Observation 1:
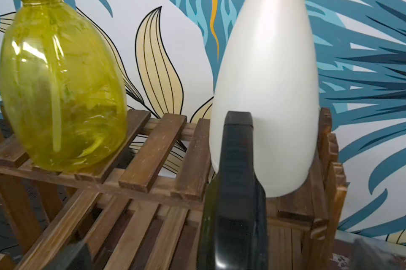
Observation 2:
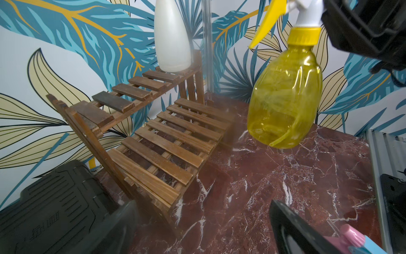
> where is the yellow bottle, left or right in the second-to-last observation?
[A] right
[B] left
[B]
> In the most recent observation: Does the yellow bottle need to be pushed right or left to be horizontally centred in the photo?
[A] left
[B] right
[A]
